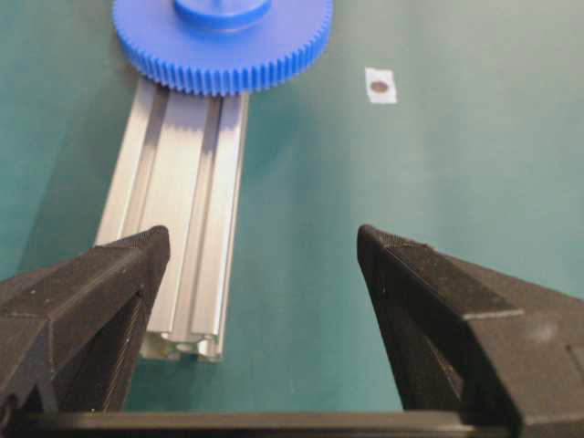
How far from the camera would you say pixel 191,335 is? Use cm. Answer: It's about 24.3 centimetres away.
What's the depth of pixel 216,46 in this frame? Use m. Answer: That's 0.302 metres.
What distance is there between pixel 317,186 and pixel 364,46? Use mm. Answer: ~127 millimetres
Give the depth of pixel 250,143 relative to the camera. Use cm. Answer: 33.5 centimetres, roughly.
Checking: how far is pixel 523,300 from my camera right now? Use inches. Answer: It's about 3.9 inches away.
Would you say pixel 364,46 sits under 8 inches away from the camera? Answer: Nope
